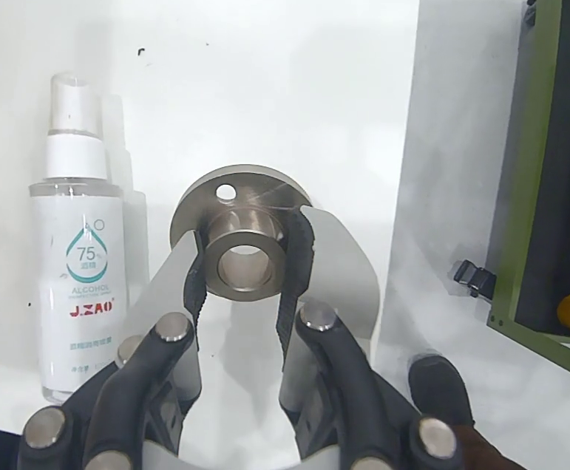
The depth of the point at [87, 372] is 0.142 m.
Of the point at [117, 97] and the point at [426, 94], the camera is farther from the point at [426, 94].
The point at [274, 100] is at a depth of 0.167 m.
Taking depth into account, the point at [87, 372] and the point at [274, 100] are 0.147 m apart.
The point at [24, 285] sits 0.175 m from the camera.
